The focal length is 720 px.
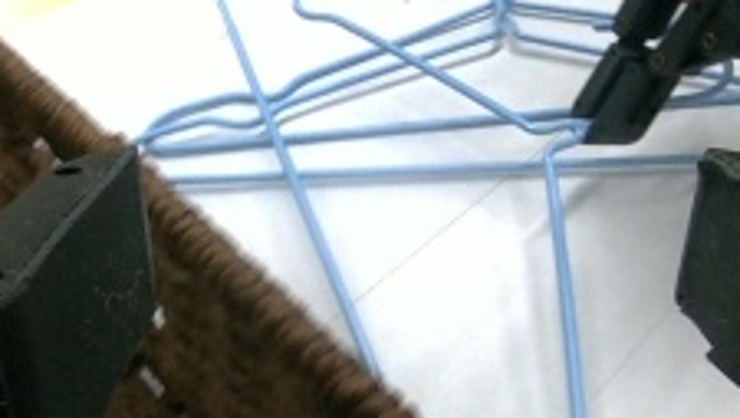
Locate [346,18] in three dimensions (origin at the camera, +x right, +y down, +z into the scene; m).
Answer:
(-0.014, -0.111, 0.426)

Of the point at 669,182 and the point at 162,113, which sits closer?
the point at 669,182

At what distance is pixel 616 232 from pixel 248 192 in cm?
16.2

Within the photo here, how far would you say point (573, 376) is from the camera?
0.251 metres

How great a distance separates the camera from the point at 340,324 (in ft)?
0.896

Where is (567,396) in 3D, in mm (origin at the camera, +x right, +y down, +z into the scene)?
(69, 66, 246)

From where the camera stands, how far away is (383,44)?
1.311 feet

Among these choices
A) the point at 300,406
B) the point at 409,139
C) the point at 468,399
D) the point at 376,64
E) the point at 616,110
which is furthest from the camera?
the point at 376,64

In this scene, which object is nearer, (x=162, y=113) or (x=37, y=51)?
(x=162, y=113)

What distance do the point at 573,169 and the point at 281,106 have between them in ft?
0.481

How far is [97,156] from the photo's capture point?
9.8cm

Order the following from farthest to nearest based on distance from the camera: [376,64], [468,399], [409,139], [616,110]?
[376,64] → [409,139] → [616,110] → [468,399]

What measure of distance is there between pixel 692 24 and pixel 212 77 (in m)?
0.241

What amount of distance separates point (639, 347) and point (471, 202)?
0.095 m

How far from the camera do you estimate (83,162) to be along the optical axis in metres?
0.096

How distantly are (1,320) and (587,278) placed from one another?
249 millimetres

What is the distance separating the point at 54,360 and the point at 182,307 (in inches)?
4.22

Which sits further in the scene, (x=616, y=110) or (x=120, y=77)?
(x=120, y=77)

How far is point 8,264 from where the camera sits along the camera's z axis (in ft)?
0.237

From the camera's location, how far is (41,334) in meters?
0.073

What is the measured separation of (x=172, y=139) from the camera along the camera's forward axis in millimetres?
355

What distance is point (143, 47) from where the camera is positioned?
0.413m

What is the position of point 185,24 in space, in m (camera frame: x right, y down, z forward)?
(-0.109, -0.108, 0.428)
